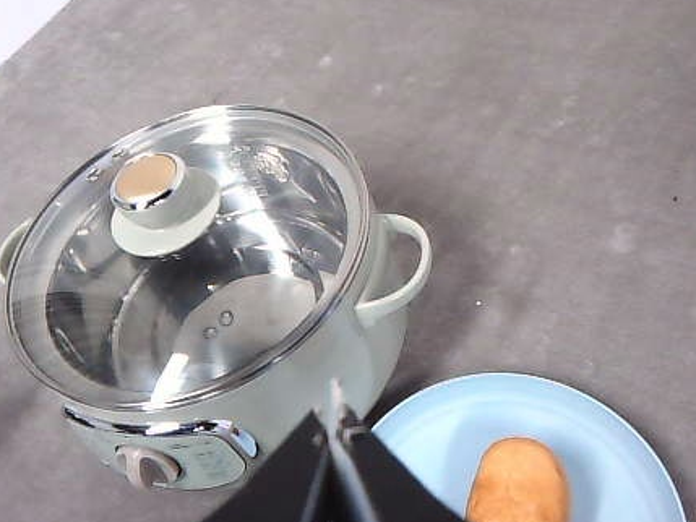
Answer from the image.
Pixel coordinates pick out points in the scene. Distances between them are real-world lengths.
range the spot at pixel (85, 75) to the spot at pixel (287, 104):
28cm
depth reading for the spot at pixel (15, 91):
87cm
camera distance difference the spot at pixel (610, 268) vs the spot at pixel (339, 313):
12cm
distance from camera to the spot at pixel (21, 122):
83cm
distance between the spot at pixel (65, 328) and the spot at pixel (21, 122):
44cm
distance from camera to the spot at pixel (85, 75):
86cm
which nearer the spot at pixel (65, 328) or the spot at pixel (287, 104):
the spot at pixel (65, 328)
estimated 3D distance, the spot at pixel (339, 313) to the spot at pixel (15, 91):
65cm
